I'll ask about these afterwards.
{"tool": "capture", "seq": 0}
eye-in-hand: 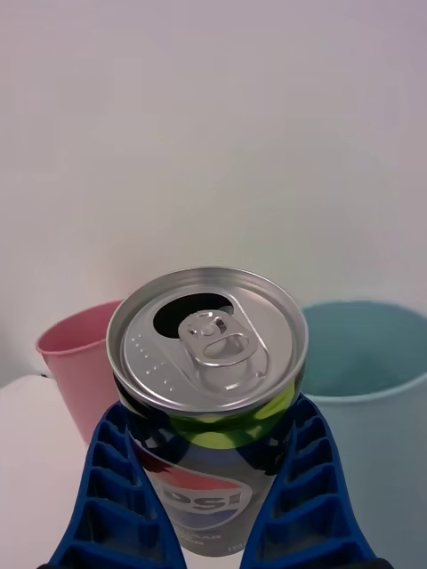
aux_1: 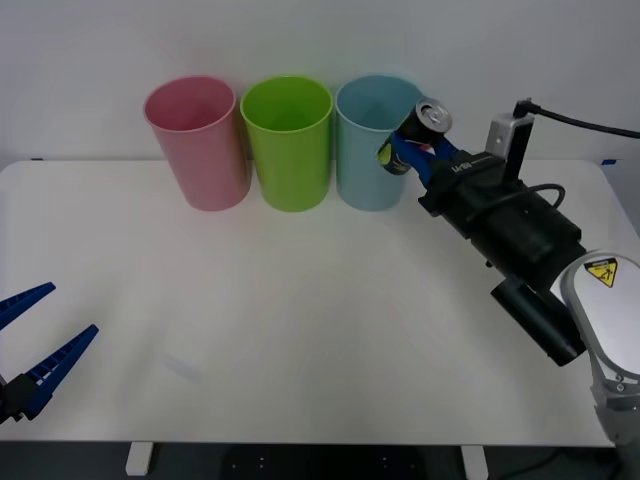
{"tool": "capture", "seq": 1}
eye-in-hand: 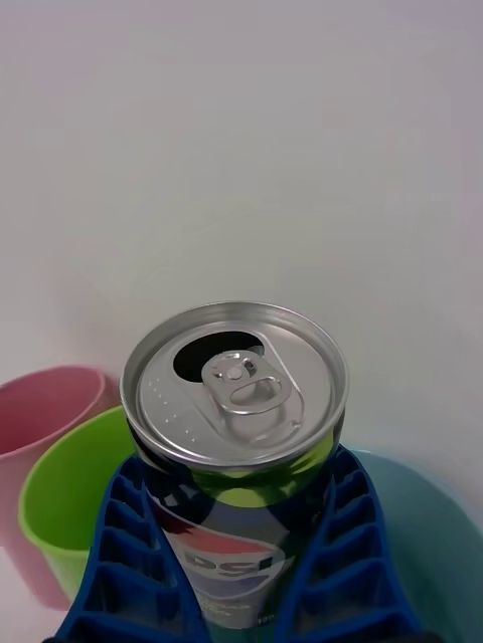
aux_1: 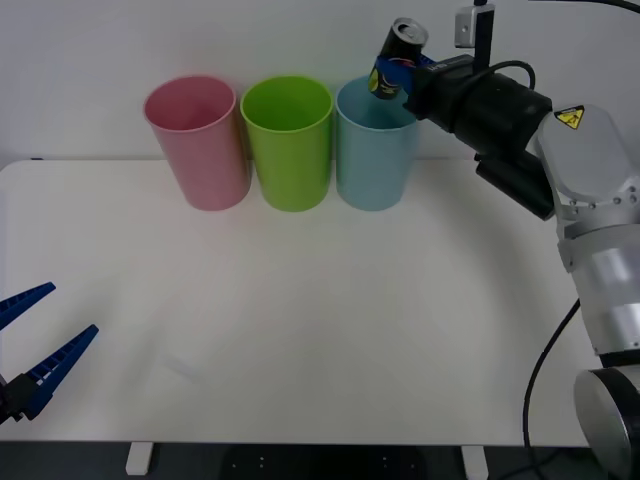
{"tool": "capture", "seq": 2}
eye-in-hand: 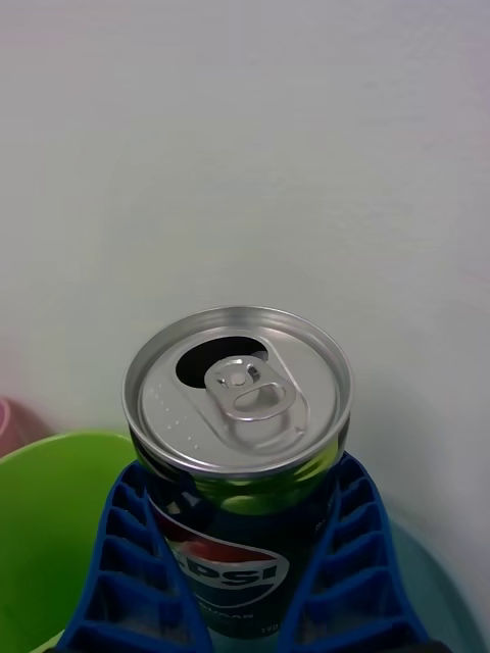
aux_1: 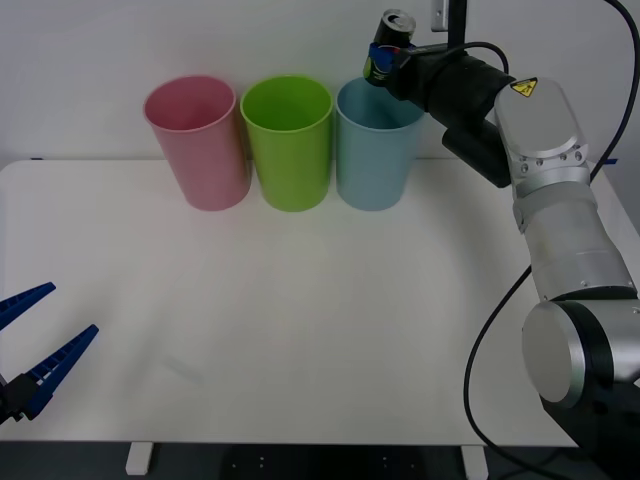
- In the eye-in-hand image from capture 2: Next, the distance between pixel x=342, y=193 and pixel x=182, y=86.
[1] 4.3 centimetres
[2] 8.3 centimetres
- [2]
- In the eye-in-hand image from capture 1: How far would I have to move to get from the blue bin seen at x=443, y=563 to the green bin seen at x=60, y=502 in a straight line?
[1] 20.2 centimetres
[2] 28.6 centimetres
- [2]
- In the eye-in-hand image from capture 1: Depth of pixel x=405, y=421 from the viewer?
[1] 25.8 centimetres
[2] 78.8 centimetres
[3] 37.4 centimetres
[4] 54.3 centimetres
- [1]
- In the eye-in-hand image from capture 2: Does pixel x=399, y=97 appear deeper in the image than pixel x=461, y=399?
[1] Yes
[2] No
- [2]
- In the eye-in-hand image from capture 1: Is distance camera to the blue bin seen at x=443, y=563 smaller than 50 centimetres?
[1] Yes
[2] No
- [1]
